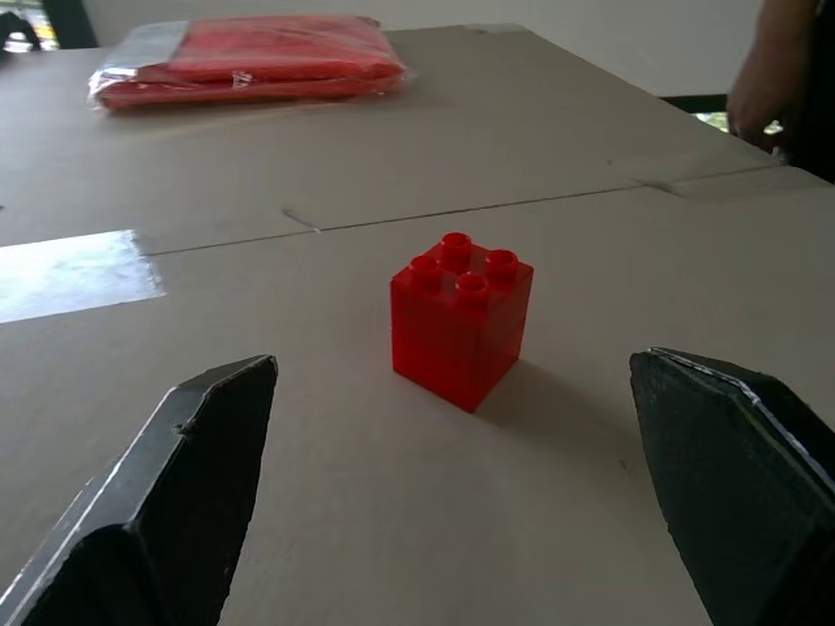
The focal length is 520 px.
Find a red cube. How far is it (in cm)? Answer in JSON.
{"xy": [459, 299], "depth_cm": 14.8}
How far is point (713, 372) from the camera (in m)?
0.077
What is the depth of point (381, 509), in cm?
13.9
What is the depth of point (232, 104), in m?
0.419
